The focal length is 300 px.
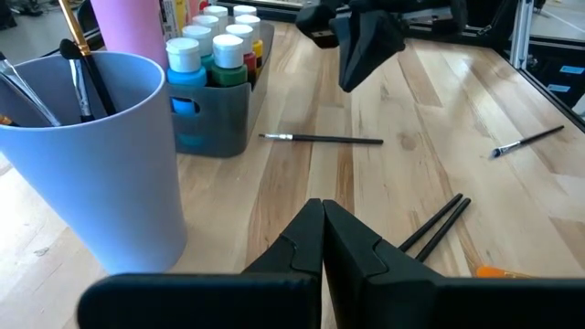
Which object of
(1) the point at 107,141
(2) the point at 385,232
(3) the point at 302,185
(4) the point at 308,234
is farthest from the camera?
(3) the point at 302,185

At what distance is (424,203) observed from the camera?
0.276 m

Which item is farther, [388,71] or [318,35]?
[388,71]

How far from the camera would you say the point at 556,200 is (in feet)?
0.956

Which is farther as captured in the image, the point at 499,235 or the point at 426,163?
the point at 426,163

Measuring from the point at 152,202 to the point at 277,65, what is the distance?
0.374m

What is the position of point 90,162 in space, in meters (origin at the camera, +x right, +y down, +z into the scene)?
(-0.085, -0.002, 0.123)

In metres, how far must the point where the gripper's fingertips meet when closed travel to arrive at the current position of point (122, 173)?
0.094

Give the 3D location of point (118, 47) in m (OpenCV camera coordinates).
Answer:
(-0.147, -0.100, 0.245)

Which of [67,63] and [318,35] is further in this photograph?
[318,35]

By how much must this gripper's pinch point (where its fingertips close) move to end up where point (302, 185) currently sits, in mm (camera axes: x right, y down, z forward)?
(-3, -2, 172)

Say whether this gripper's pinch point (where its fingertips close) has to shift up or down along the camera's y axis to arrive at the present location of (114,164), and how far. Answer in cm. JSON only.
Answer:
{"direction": "up", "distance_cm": 2.0}

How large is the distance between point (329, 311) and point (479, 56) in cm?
63.0

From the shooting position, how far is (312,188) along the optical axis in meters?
0.279

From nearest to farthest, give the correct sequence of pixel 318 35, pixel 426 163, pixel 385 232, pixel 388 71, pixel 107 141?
pixel 107 141 → pixel 385 232 → pixel 426 163 → pixel 318 35 → pixel 388 71

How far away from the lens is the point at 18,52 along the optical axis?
2.471 metres

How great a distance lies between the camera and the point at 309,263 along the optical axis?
0.203 ft

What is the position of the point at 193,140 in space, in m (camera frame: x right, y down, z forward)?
(-0.097, -0.026, 0.284)

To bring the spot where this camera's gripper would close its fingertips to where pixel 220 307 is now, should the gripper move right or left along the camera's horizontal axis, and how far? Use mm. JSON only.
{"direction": "left", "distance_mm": 19}

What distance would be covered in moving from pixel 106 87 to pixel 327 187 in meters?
0.191

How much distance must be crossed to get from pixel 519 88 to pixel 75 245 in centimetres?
64.0

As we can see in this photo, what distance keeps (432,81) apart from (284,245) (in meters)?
0.501

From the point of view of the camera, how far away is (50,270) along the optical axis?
0.657 feet

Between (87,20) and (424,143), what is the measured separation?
598 millimetres

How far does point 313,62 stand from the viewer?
19.88 inches

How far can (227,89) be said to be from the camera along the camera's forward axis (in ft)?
0.814

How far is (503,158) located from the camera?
0.339 metres
